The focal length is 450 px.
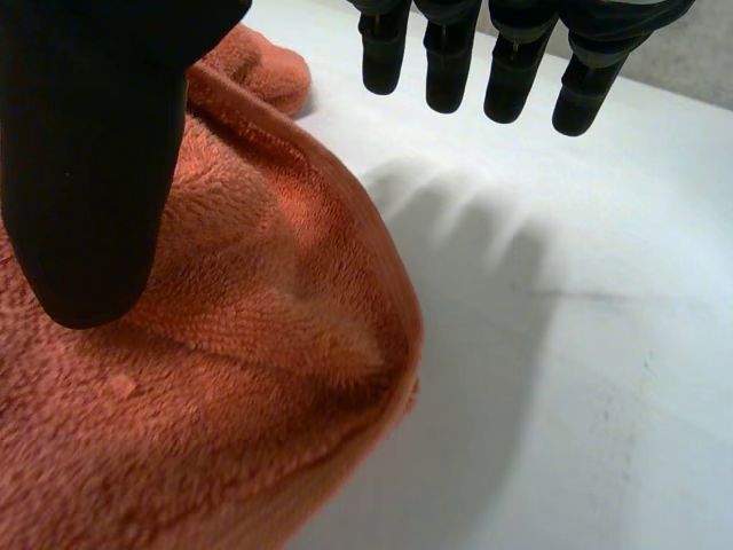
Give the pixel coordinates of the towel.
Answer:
[228, 378]

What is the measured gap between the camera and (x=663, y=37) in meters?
0.514

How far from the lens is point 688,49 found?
50.7 centimetres

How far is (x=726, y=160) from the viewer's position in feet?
1.119

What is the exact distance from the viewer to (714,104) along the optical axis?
50.8 cm

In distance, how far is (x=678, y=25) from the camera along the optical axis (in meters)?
0.503

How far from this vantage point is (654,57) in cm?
52.6
